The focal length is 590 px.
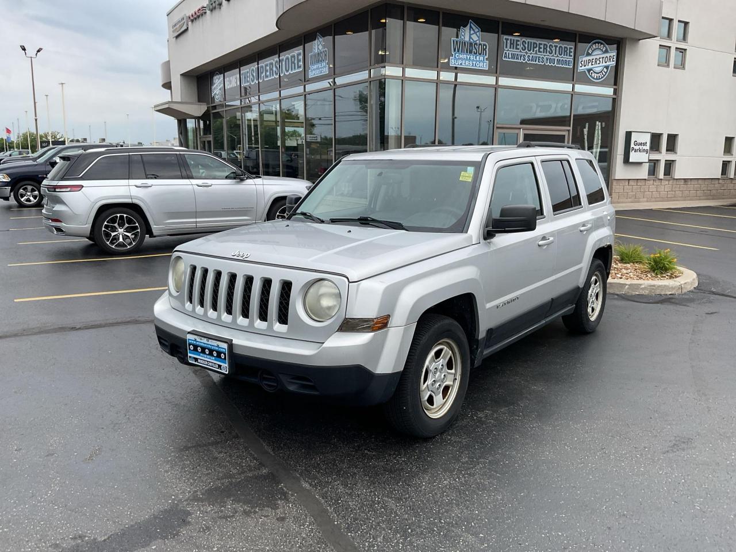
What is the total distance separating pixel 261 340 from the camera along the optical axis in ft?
11.4

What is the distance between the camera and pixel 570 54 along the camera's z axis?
17.5 metres

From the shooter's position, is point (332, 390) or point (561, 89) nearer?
point (332, 390)

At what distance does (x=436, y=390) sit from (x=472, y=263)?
88 cm

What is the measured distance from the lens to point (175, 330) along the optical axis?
3.90 meters

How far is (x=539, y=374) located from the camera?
5086 millimetres

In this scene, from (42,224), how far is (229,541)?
14.4m

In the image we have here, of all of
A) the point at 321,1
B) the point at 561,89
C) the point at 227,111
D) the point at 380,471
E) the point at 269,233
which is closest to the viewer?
the point at 380,471

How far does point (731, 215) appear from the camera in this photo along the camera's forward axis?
61.4 ft

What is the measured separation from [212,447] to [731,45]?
23.6m

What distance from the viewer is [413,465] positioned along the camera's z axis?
358cm

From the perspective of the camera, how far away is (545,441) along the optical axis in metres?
3.89

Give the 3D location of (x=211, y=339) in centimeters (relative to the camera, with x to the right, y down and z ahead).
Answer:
(-96, 39, 365)

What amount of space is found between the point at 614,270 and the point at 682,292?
3.09ft

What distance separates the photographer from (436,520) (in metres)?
3.04

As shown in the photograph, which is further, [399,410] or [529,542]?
[399,410]

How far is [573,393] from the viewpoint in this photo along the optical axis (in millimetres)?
4688

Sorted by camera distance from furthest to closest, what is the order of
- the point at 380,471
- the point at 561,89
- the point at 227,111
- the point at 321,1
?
1. the point at 227,111
2. the point at 561,89
3. the point at 321,1
4. the point at 380,471

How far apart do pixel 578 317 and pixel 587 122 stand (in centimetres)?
1436

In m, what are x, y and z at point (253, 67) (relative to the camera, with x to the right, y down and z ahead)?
(-4.17, -7.58, 21.61)

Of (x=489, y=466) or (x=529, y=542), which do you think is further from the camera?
(x=489, y=466)

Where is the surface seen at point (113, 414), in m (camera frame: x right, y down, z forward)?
(-1.80, 0.98, 4.20)

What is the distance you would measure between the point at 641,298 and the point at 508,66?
10702 mm
